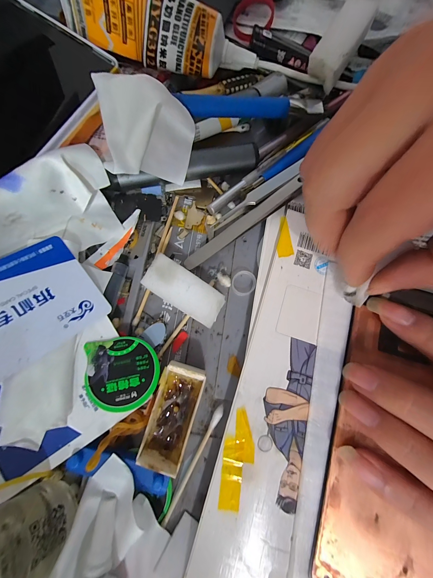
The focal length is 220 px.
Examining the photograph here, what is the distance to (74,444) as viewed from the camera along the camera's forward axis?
0.357ft

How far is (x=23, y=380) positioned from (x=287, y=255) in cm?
15.7

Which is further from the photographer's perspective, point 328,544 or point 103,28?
point 103,28

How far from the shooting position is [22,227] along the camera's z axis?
0.123 metres

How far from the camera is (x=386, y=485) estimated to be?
100 millimetres

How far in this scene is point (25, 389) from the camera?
10.6cm

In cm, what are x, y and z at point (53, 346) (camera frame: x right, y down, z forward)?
(-8.4, 3.0, 11.3)

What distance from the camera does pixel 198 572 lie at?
0.102 m

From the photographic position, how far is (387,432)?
9.9 centimetres

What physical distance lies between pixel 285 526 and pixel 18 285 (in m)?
0.179

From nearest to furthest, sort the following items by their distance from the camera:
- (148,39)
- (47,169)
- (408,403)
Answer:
(408,403)
(47,169)
(148,39)

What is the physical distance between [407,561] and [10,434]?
0.195 metres

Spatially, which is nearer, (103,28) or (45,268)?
(45,268)

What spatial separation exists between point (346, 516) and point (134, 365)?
128 millimetres

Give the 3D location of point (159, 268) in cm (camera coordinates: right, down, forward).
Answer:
(-3.2, -1.1, 12.3)

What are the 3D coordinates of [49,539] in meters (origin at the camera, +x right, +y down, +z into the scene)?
(-0.071, 0.106, 0.093)

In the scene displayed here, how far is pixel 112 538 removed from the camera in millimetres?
101

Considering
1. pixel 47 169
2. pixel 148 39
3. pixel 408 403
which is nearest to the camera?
pixel 408 403

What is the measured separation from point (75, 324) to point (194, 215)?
99mm

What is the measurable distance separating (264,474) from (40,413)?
112 millimetres

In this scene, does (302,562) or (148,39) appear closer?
(302,562)

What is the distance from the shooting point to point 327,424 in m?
0.116

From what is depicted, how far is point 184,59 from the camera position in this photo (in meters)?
0.147
